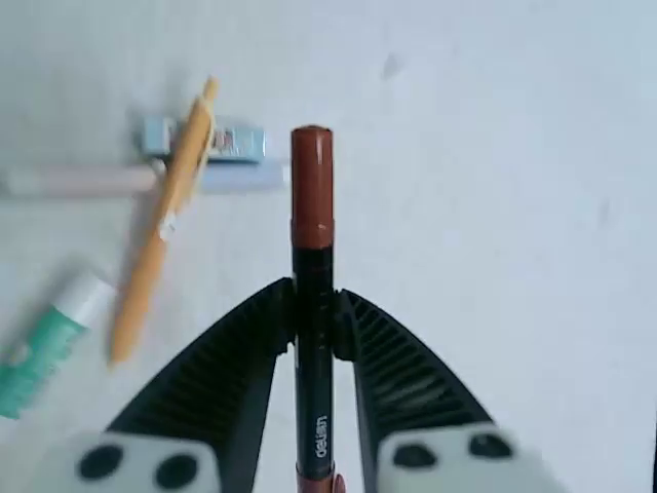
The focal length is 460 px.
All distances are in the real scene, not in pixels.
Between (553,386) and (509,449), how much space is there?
0.33 m

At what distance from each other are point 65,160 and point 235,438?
193 mm

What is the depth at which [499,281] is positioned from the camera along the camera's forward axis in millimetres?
338

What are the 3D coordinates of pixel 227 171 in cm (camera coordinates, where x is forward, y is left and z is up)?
(26.0, 5.3, 3.8)

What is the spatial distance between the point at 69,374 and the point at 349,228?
0.17m

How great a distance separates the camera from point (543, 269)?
35.8 centimetres

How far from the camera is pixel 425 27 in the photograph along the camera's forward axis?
314 mm

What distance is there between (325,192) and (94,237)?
0.17 meters

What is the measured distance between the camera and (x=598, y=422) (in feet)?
1.27

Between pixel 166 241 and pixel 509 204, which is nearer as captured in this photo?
pixel 166 241

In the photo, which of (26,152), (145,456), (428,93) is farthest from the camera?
(428,93)

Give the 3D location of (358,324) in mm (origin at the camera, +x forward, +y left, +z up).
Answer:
(120, -9, -22)

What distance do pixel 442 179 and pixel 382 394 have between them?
0.789ft

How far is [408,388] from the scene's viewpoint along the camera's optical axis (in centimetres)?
10.0

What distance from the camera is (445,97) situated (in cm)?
31.9

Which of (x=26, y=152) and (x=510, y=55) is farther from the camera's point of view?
(x=510, y=55)

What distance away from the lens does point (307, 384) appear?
0.13 metres

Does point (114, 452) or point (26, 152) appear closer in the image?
point (114, 452)

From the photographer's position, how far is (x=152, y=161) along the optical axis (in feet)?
0.81

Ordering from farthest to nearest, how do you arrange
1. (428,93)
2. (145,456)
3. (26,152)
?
(428,93)
(26,152)
(145,456)

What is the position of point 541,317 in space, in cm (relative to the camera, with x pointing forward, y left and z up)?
(35.9, -16.7, -6.0)

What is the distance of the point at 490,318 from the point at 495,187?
3.72 inches

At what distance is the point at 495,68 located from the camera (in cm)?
33.6
